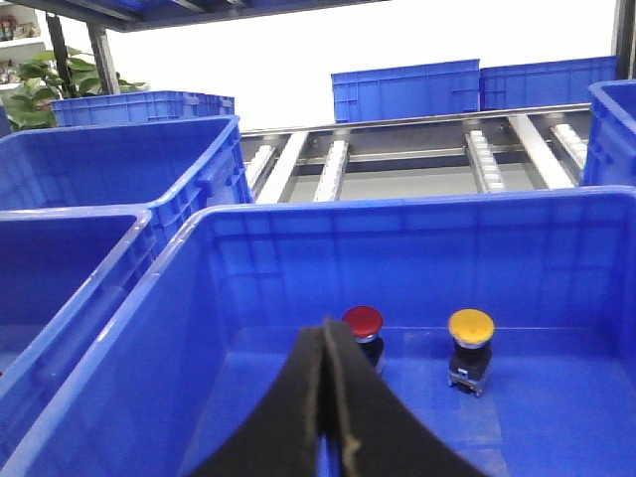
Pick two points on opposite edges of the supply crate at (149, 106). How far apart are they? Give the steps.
Physical size ≈ 68.3 cm
Opposite edges: (55, 113), (234, 101)
Size in the image = √((234 − 55)² + (113 − 101)²) = 179 px
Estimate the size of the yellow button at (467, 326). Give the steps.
Physical size ≈ 3.8 cm
Opposite edges: (449, 326), (494, 326)
Size in the image = 494 − 449 = 45 px
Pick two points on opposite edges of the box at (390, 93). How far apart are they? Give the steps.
Physical size ≈ 42.0 cm
Opposite edges: (334, 99), (478, 84)
Size in the image = √((478 − 334)² + (99 − 84)²) = 145 px
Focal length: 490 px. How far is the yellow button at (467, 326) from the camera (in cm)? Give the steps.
Distance = focal length × physical size ÷ size in the image = 490 × 3.8 ÷ 45 = 41.4 cm
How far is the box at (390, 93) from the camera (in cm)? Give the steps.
Distance = focal length × physical size ÷ size in the image = 490 × 42.0 ÷ 145 = 141.9 cm
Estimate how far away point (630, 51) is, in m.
1.678
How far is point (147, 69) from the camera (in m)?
2.196
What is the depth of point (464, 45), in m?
1.945
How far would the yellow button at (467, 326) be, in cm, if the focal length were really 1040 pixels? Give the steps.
Distance = focal length × physical size ÷ size in the image = 1040 × 3.8 ÷ 45 = 87.8 cm
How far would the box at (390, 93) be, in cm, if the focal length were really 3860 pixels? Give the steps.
Distance = focal length × physical size ÷ size in the image = 3860 × 42.0 ÷ 145 = 1118.1 cm
